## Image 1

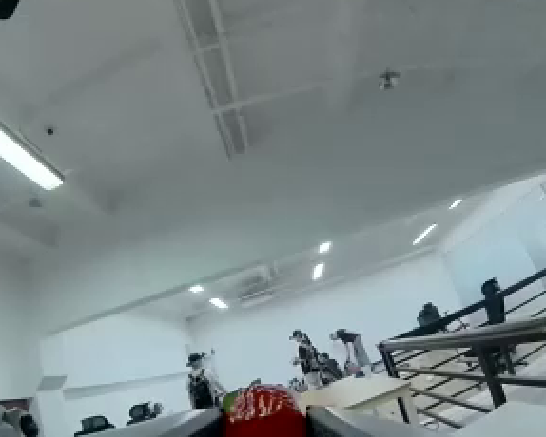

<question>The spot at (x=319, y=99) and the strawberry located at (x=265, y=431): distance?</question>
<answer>3.42 metres</answer>
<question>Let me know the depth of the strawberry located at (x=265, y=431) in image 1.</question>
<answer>0.08 metres</answer>
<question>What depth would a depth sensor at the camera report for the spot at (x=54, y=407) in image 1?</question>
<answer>2.37 metres</answer>
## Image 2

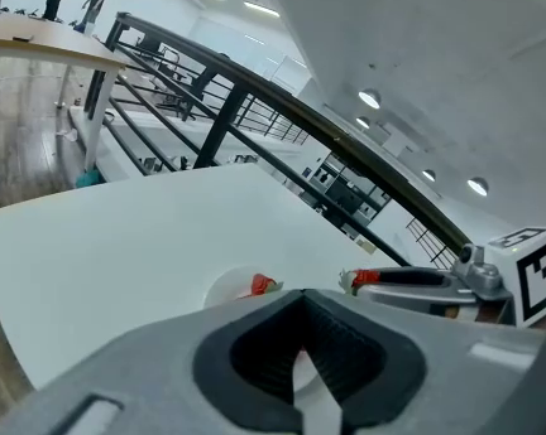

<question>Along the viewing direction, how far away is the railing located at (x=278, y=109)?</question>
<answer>0.63 metres</answer>
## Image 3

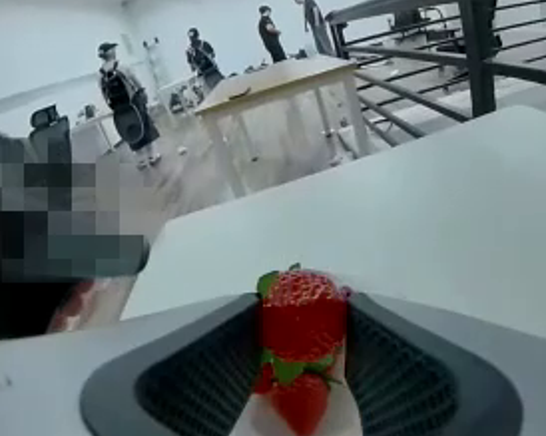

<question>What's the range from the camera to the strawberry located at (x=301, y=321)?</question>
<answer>0.10 metres</answer>
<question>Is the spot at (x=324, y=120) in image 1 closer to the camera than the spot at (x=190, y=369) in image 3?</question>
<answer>no</answer>
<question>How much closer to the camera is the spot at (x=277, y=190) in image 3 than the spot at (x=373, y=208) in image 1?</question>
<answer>2.57 metres</answer>
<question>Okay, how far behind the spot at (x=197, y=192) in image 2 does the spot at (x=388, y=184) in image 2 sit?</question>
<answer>0.22 metres</answer>
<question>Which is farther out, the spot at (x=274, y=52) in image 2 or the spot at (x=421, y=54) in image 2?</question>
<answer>the spot at (x=274, y=52) in image 2</answer>
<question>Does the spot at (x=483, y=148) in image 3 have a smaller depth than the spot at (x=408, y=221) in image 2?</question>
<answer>yes</answer>
